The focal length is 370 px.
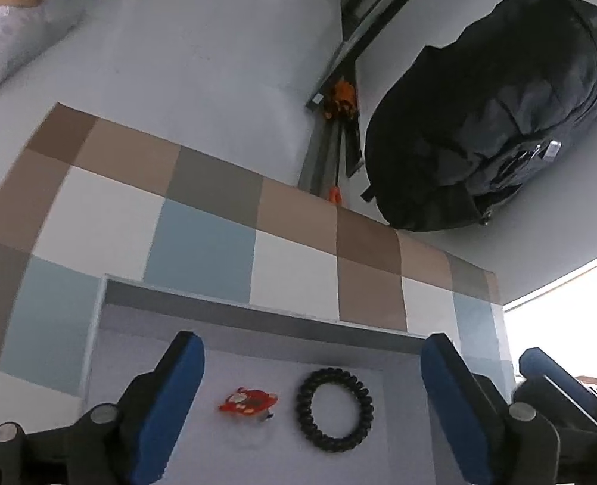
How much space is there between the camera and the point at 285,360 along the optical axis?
0.646 ft

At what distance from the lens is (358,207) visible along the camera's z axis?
86.5 centimetres

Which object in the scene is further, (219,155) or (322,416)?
(219,155)

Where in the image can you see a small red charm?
[248,403]

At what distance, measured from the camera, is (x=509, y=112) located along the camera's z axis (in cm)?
36.4

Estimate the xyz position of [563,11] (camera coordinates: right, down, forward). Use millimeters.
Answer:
(332, -297, 304)

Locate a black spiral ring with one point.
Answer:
(305,407)

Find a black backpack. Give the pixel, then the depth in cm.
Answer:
(489, 127), 38.9 cm

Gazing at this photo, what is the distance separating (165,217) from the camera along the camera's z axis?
0.677 ft

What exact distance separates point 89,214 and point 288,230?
131 mm

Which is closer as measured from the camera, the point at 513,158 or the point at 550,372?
the point at 550,372

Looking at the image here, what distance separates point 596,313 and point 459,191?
0.882 ft

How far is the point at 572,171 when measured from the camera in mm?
388

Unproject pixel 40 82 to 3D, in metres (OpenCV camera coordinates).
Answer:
(-0.607, -0.376, 0.644)

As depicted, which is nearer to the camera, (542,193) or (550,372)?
(550,372)

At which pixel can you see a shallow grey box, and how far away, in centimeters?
[251, 315], 14.4 centimeters

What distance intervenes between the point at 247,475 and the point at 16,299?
0.470 feet

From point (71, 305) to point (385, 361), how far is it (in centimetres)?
17.9

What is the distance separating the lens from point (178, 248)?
0.202m

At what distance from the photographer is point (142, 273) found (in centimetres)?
18.3

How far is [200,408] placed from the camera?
16.3 centimetres
